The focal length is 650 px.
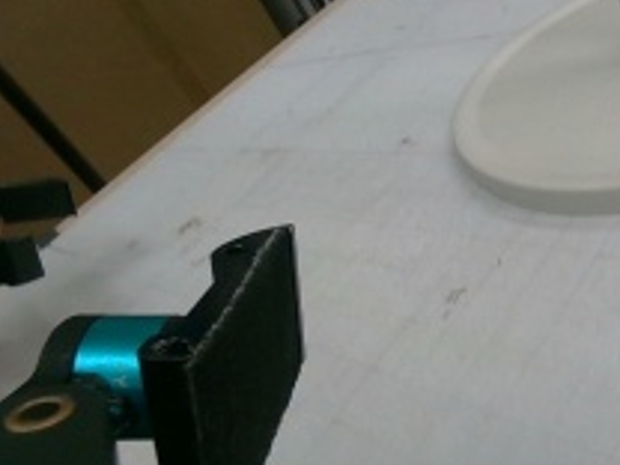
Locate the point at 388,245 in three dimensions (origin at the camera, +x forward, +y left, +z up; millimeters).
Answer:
(294, -37, -6)

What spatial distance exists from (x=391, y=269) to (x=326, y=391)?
2.47 inches

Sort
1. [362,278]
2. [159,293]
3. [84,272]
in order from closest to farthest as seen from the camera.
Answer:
[362,278], [159,293], [84,272]

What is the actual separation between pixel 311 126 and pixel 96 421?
16.10 inches

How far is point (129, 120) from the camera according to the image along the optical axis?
6.488 ft

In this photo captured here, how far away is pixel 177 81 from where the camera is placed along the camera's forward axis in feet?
6.66

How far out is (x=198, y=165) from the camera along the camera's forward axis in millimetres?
530

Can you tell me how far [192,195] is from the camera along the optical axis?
0.48 metres

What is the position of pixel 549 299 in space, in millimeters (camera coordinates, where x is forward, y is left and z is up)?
(212, -82, -23)

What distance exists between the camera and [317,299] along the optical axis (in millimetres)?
293

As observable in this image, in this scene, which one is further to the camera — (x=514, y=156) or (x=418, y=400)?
(x=514, y=156)

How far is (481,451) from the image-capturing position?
0.19 metres

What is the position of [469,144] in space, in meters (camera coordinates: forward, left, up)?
(0.299, -0.076, 0.042)

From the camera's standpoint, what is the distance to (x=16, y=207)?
0.41m

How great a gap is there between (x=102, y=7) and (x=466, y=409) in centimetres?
193.7

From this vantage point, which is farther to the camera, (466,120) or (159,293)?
(159,293)

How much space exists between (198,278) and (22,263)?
84 mm

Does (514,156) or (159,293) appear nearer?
(514,156)

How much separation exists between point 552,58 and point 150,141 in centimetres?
179.9

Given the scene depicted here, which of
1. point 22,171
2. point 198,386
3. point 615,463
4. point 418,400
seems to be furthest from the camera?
point 22,171

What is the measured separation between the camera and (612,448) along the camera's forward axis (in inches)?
6.38

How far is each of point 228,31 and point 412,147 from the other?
6.110 feet

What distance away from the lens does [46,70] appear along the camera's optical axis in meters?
1.88
